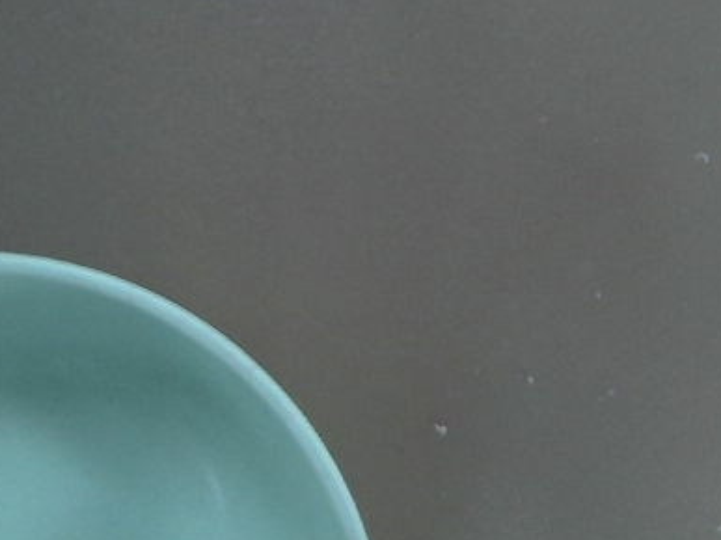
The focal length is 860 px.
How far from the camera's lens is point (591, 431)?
8.13 inches

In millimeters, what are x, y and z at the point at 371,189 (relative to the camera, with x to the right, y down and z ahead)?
(3, -18, 196)

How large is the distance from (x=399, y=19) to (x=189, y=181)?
0.197 feet

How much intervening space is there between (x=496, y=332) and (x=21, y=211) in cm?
11.1

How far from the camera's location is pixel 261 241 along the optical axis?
0.638 feet

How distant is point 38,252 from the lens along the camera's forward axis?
0.190m

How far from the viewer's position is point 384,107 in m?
0.194

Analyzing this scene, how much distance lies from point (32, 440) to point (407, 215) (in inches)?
3.82

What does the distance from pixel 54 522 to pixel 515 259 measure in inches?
4.67

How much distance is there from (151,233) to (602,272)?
0.338 ft

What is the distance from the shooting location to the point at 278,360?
0.198 m

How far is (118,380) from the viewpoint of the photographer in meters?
0.188

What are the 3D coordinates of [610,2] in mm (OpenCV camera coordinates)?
(56, -61, 196)

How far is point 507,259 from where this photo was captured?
0.200 m

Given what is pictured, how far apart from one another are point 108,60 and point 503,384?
0.381 ft

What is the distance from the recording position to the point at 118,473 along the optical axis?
191 mm

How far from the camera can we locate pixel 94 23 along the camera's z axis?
0.185 m

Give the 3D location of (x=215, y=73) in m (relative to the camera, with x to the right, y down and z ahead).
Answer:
(-0.033, -0.044, 0.189)

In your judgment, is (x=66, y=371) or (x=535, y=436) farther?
(x=535, y=436)
